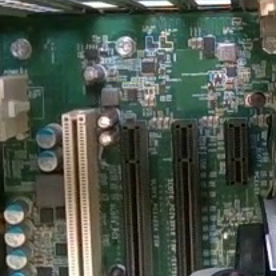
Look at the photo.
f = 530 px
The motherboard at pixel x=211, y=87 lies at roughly 8.2 inches from the camera.
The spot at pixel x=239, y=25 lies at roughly 8.0 inches from the camera.
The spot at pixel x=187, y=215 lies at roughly 8.4 inches from the camera.
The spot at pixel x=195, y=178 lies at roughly 8.3 inches from the camera.
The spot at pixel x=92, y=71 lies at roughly 8.2 inches from the camera.
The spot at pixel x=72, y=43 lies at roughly 8.5 inches from the camera.
